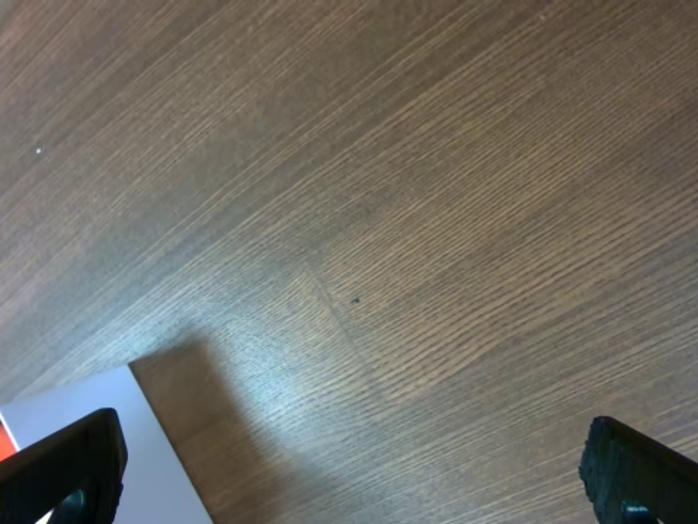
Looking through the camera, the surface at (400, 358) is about 275 millimeters away.
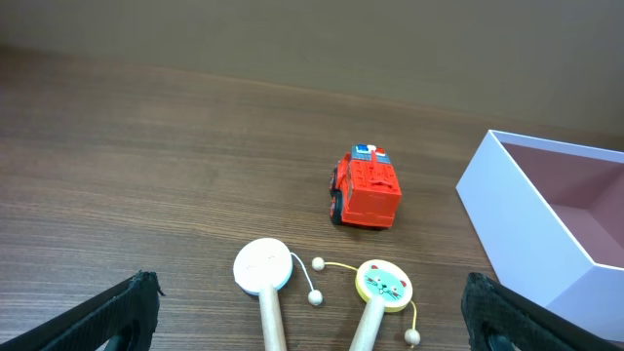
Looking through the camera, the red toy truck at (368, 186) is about 291 millimeters away.
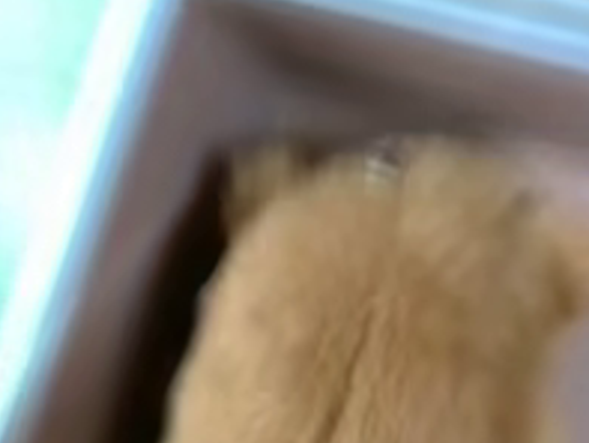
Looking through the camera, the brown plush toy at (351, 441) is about 141 millimeters away.
